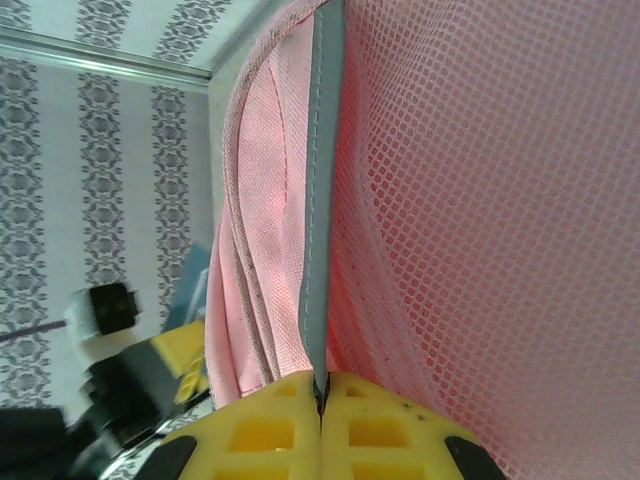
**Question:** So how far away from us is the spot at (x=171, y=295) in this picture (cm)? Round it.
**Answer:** Maybe 84 centimetres.

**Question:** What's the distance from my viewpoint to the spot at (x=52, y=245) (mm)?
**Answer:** 722 millimetres from the camera.

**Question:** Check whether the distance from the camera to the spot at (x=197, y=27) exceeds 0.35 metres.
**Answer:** yes

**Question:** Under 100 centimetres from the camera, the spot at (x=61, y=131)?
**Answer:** yes

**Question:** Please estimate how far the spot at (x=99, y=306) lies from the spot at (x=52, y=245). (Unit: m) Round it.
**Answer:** I'd say 0.51 metres.

